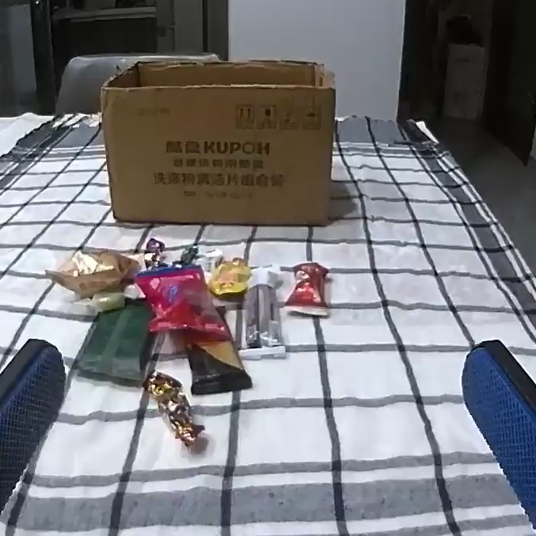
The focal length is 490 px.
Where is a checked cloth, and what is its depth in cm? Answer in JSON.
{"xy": [346, 530], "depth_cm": 21.3}
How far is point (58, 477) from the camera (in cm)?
23.5
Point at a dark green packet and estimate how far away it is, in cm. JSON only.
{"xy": [118, 344], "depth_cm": 33.4}
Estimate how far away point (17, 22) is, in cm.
171.4
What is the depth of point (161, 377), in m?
0.305
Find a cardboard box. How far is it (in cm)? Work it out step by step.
Location: (206, 143)
Endpoints: (105, 140), (333, 143)
Size in pixels = √((333 − 105)² + (143 − 140)²) = 228 px
Real size ≈ 22.9 cm
Depth = focal length × real size ÷ size in pixels = 490 × 22.9 ÷ 228 = 49.2 cm
